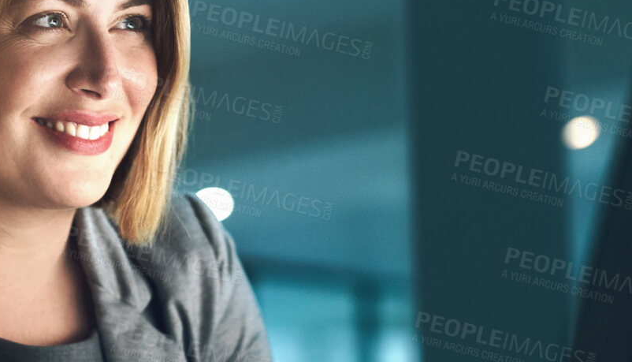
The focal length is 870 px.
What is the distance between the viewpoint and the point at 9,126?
123 cm

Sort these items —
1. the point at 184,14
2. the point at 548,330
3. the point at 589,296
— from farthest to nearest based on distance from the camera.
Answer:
the point at 548,330, the point at 184,14, the point at 589,296

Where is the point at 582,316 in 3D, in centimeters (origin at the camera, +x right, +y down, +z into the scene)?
(46, 24, 156)

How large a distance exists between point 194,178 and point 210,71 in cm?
33

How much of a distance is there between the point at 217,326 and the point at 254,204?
110cm

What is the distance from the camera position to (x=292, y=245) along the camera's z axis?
8.29 ft

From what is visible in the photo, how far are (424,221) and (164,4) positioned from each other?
116 cm

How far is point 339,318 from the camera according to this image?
2.46m

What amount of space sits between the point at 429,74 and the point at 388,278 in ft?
1.81

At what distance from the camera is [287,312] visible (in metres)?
2.53

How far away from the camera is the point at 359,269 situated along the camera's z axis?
243 cm

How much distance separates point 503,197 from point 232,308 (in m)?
0.99

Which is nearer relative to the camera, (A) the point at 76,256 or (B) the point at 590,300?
(B) the point at 590,300

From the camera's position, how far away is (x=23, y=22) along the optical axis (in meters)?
1.24

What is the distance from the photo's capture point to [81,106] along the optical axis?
126 cm

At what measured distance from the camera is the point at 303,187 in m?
2.50

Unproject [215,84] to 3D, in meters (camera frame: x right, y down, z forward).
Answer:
(-0.31, -0.29, 2.62)

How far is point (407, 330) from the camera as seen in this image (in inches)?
92.9

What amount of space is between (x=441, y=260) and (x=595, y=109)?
53 cm

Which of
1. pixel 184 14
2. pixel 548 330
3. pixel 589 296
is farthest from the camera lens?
pixel 548 330

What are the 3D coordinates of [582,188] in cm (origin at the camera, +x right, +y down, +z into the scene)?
(65, 2, 226)

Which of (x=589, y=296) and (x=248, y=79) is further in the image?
(x=248, y=79)

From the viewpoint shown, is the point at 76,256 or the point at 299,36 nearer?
the point at 76,256
